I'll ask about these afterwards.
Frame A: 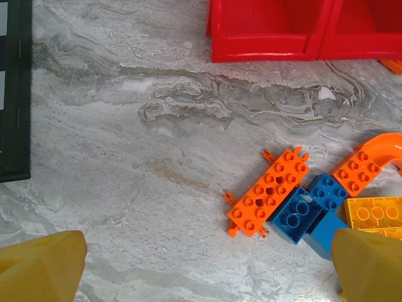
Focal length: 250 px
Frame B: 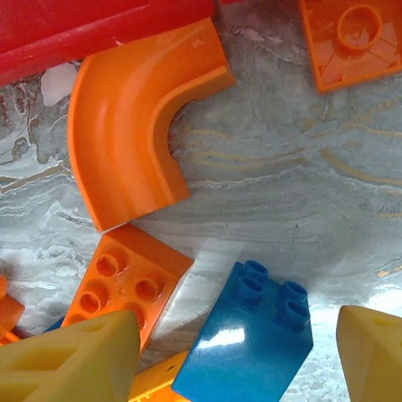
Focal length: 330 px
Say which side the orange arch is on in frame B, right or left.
left
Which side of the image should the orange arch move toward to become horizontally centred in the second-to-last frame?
left
